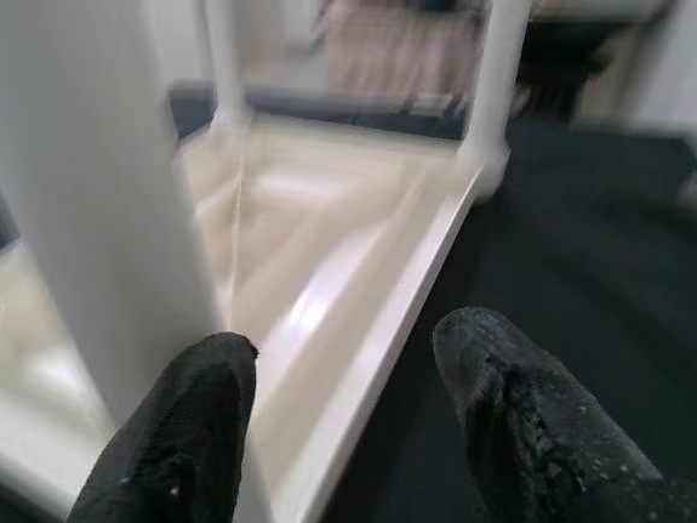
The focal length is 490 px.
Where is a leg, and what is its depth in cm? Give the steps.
Pixel: (80, 194)
Edges: (13, 215), (173, 140)
Size in pixels = sqrt((173 - 13)^2 + (215 - 140)^2) = 177 px
Actual size ≈ 3.0 cm
Distance = focal length * actual size / size in pixels = 490 * 3.0 / 177 = 8.3 cm
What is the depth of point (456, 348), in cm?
8.9
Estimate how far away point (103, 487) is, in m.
0.06
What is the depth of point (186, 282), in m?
0.10
